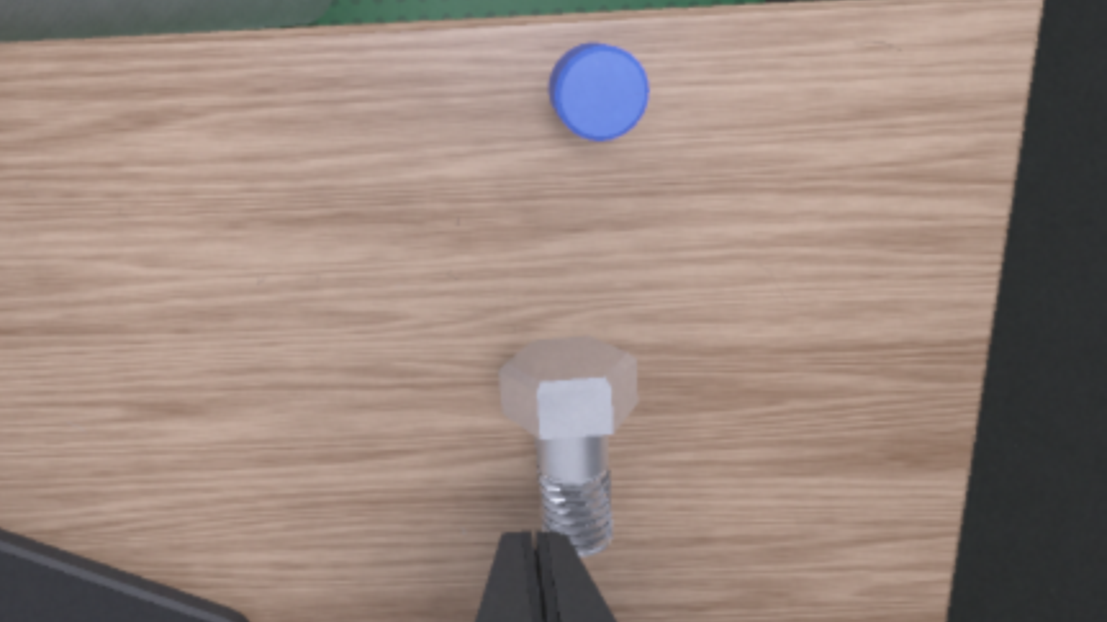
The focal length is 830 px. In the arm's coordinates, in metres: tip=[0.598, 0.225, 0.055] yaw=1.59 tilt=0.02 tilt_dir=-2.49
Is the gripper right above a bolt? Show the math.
Bolt: pixel (571, 415)
Going straight down, the gripper lands at: (516, 397)
Gap right in the image ≈ 0.011 m
Gap up in the image ≈ 0.011 m (measured in the arm's xy plane; from this camera angle, the point appears below the landing spot)
Image right, in the arm's axes = (cos(yaw), sin(yaw)) = (cos(1.59), sin(1.59)) = (-0.019, 1.000)
Image up, in the arm's axes = (-sin(yaw), cos(yaw)) = (-1.000, -0.019)
Move = gap right × image right + gap up × image up = 0.011 × (-0.019, 1.000) + 0.011 × (-1.000, -0.019) = (-0.011, 0.011) m
New position = tip + move = (0.598, 0.225) + (-0.011, 0.011) = (0.587, 0.236) m
Length of the move = √((-0.011)² + 0.011²) = 0.016 m
Lined up (within 0.02 m)? 0.016 < 0.02, so yes
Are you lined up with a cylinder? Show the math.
Cylinder: pixel (599, 91)
Going straight down, the gripper lands at: (516, 397)
Gap right in the image ≈ 0.015 m
Gap up in the image ≈ 0.088 m
Image right, in the arm's axes = (cos(yaw), sin(yaw)) = (cos(1.59), sin(1.59)) = (-0.019, 1.000)
Image up, in the arm's axes = (-sin(yaw), cos(yaw)) = (-1.000, -0.019)
Move = gap right × image right + gap up × image up = 0.015 × (-0.019, 1.000) + 0.088 × (-1.000, -0.019) = (-0.088, 0.013) m
New position = tip + move = (0.598, 0.225) + (-0.088, 0.013) = (0.510, 0.238) m
Length of the move = √((-0.088)² + 0.013²) = 0.089 m
Lined up (within 0.02 m)? 0.089 ≥ 0.02, so no
